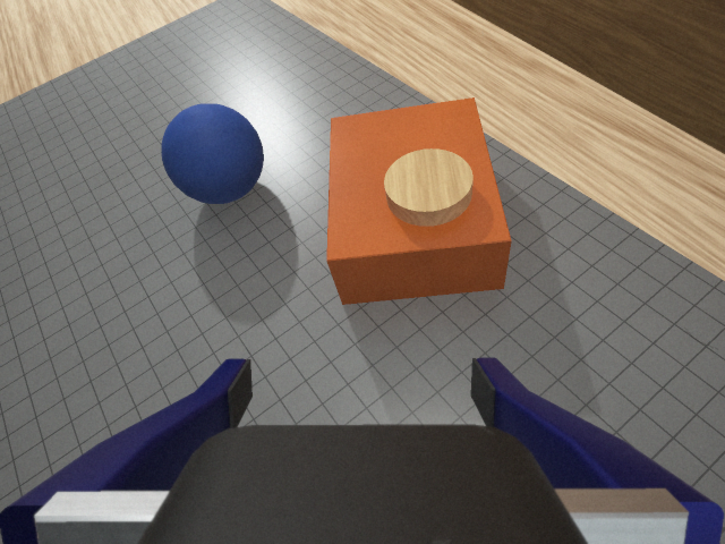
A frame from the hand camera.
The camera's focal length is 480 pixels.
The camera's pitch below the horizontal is 54°.
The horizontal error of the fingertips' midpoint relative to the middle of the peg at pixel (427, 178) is 4 inches.
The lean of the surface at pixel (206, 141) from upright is 52°.
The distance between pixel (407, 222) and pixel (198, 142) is 5 inches.
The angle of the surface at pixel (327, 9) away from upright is 90°.
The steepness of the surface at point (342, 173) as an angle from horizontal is 0°.
